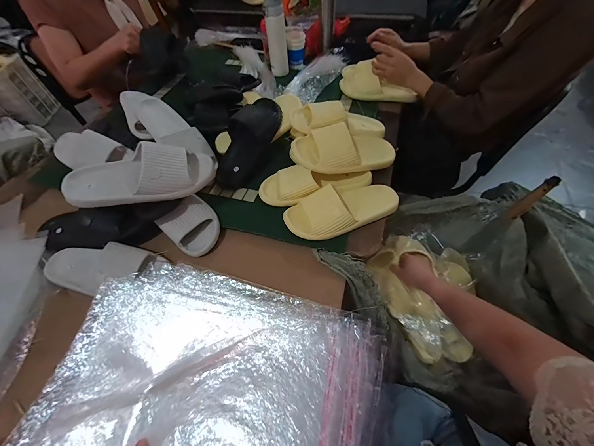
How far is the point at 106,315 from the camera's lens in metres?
0.442

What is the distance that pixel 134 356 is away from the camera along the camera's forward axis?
0.416 metres

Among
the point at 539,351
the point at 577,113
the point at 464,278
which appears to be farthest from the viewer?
the point at 577,113

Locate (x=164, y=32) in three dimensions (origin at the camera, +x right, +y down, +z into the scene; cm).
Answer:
(-80.9, -116.5, 160.2)

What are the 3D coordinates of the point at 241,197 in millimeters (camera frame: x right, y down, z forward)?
(-135, -63, 640)

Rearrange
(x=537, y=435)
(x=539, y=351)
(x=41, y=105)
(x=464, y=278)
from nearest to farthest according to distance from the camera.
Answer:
(x=537, y=435) → (x=539, y=351) → (x=464, y=278) → (x=41, y=105)

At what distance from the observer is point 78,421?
1.239 ft

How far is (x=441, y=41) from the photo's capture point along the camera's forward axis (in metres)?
0.872

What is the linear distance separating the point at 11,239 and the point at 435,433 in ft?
3.048

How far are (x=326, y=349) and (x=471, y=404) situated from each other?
1.452 feet

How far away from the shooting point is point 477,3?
120.1 cm

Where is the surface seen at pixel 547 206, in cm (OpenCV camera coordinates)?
(78.1, -5.1, 81.4)

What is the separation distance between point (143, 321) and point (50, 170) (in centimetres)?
67.9

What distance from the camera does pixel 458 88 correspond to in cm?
77.0

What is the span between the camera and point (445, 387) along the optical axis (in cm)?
57.6

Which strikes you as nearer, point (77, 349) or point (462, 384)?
point (77, 349)

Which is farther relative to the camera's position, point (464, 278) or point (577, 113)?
point (577, 113)

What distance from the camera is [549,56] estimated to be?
646 millimetres

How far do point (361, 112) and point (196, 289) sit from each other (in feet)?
2.256

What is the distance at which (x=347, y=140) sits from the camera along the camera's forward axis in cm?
56.9

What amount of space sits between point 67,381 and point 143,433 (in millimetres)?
148

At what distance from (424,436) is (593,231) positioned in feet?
2.470
